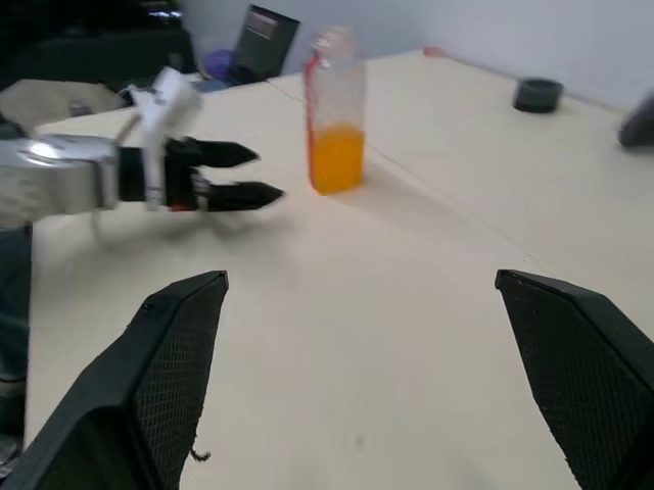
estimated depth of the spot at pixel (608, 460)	64 mm
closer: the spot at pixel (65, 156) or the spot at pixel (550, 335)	the spot at pixel (550, 335)
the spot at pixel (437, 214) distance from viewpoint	404 mm
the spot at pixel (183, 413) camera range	72 mm
